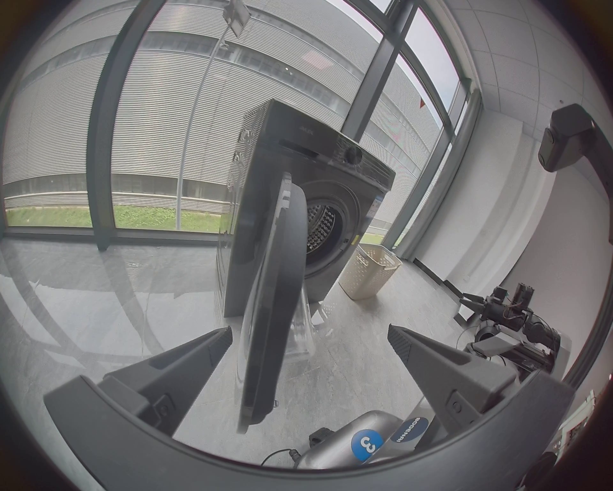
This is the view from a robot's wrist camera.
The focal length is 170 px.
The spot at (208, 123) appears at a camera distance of 0.68 m.
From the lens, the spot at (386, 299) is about 1.29 m away.
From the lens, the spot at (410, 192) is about 1.87 m away.
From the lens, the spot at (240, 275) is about 0.56 m away.
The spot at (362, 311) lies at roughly 1.06 m from the camera.
